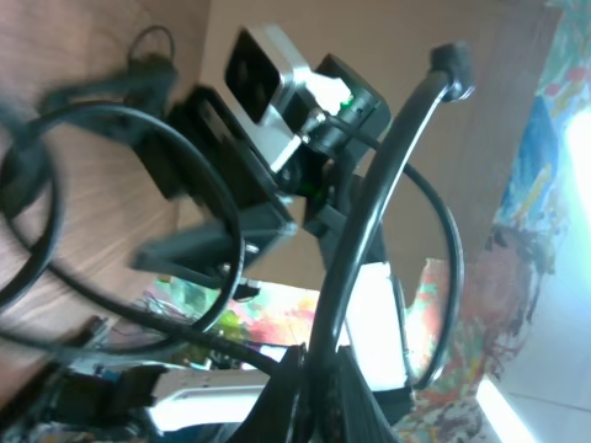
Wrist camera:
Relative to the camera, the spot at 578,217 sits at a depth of 236.2 centimetres.
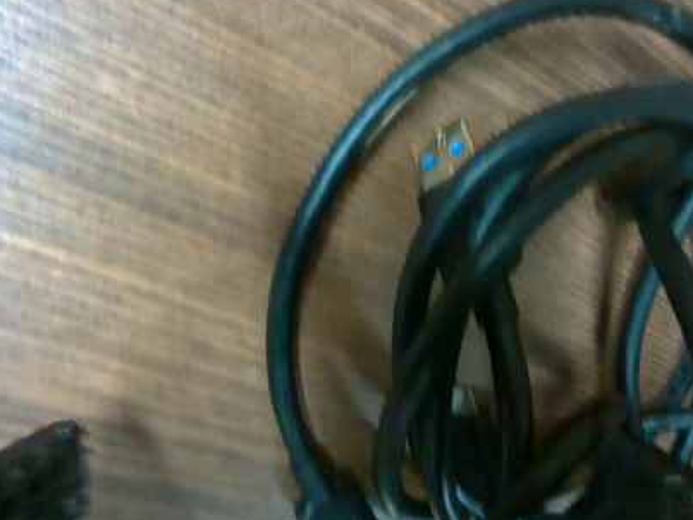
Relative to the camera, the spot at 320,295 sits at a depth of 12.0 centimetres.
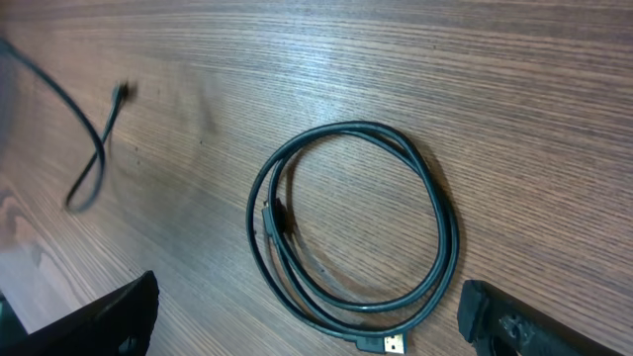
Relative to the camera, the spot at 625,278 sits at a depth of 14.0 centimetres.
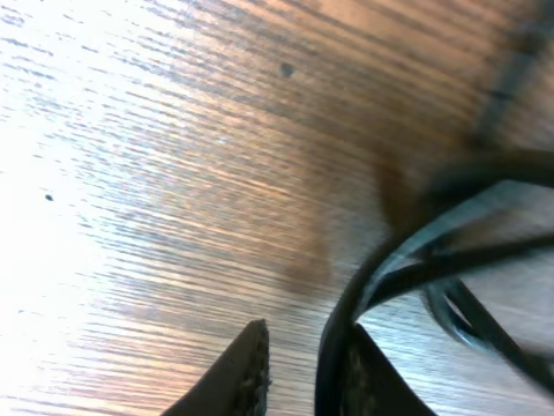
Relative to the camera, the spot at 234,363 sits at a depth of 7.1 centimetres.
